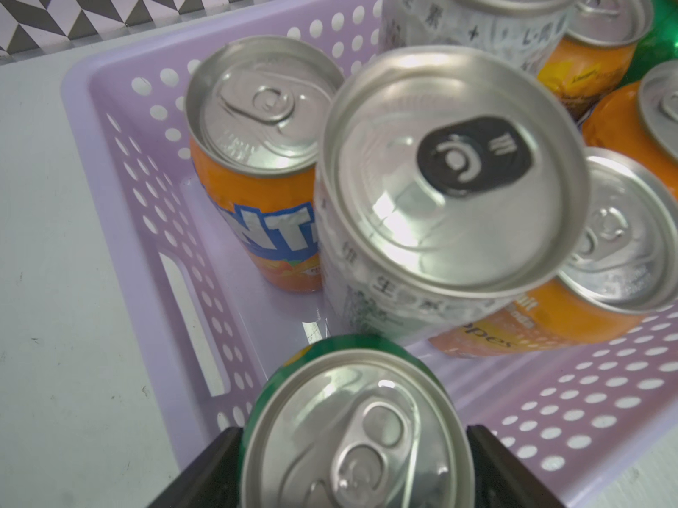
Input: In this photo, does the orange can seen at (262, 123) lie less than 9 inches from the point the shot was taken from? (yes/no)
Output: Yes
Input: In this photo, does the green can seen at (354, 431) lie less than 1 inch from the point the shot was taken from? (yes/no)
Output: No
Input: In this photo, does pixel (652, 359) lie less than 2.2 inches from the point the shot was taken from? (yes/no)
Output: No
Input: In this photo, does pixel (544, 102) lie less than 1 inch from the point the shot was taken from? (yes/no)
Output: No
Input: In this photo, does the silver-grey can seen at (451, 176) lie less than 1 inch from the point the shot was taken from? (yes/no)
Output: No
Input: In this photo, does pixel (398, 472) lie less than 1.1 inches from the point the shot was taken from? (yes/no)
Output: No
